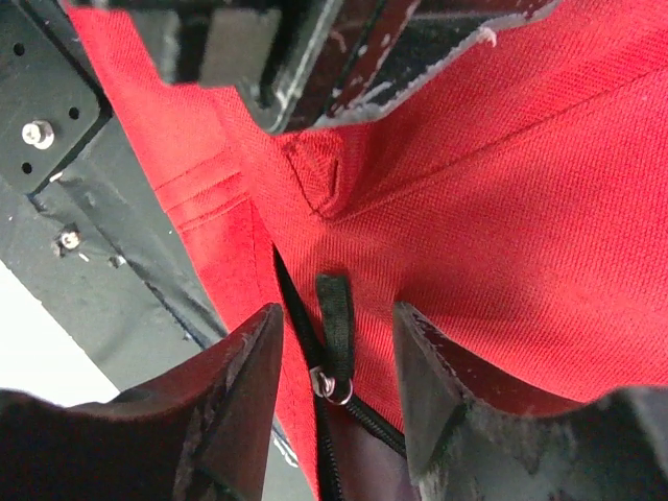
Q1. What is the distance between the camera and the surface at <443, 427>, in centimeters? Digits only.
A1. 7.6

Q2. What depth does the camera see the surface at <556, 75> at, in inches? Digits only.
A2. 4.6

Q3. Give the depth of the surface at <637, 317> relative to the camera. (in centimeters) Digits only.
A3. 12.3

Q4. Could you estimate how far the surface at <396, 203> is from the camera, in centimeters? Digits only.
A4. 13.3

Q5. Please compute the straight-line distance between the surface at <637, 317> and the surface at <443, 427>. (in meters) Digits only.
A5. 0.082

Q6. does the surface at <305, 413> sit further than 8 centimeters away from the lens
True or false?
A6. true

